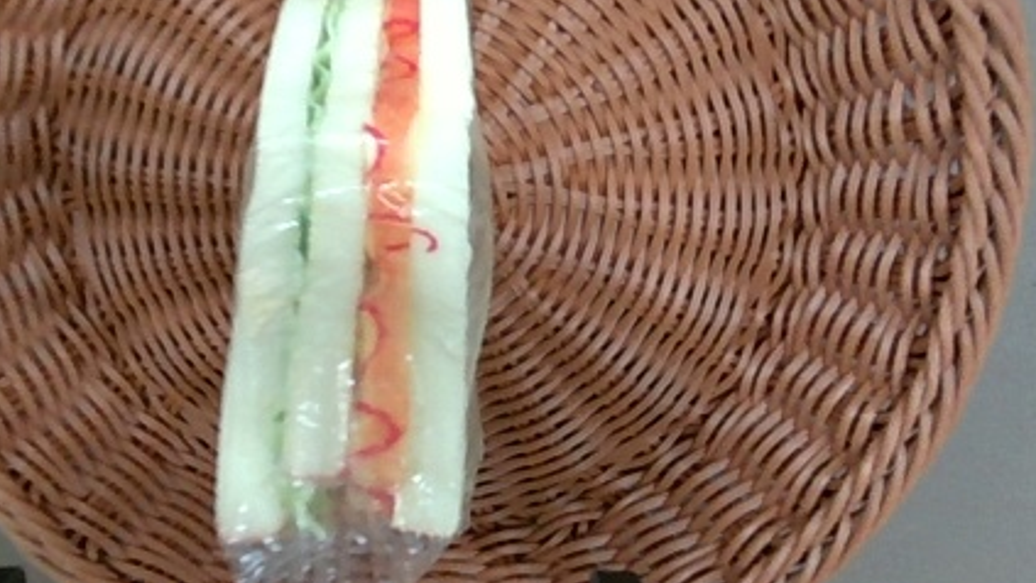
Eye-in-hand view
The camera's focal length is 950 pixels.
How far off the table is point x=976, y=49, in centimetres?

6 cm.

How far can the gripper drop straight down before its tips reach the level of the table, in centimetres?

14 cm.

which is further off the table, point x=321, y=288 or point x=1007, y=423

Point x=321, y=288.

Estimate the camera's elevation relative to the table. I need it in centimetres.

29 cm.

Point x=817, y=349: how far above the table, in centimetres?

3 cm.

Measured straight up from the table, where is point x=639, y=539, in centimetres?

3 cm.

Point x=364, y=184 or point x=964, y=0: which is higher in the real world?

Point x=364, y=184.

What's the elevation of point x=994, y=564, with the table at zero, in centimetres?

0 cm.

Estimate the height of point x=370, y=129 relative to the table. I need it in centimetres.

7 cm.

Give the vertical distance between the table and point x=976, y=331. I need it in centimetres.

6 cm.

